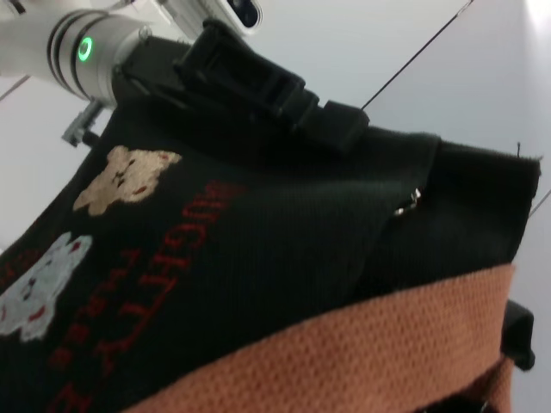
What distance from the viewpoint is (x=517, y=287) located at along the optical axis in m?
0.588
